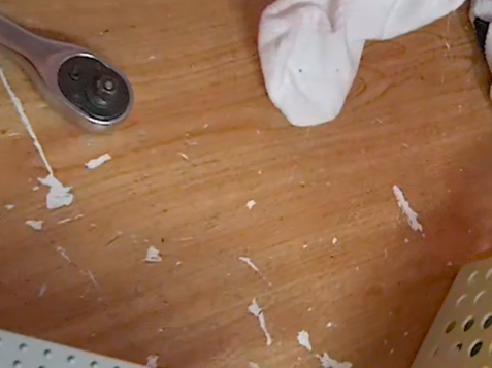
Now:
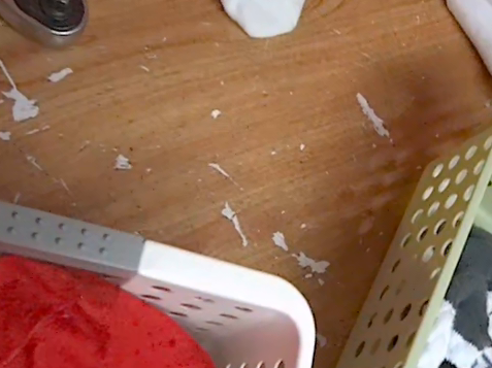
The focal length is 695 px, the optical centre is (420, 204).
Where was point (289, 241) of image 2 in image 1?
[313, 341]
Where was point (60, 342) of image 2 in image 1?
out of view
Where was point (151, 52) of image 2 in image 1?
[191, 138]
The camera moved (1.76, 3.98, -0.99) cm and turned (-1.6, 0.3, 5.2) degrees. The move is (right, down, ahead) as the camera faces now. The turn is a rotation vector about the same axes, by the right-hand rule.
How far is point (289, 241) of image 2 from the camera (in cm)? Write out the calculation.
Match in image 1: (313, 341)
Lens distortion: small, but non-square pixels can throw off triangulation
Depth by eye ≈ 34.8 cm
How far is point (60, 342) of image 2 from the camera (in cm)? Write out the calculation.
Match in image 1: out of view, so can't triangulate
Depth by eye ≈ 21.9 cm
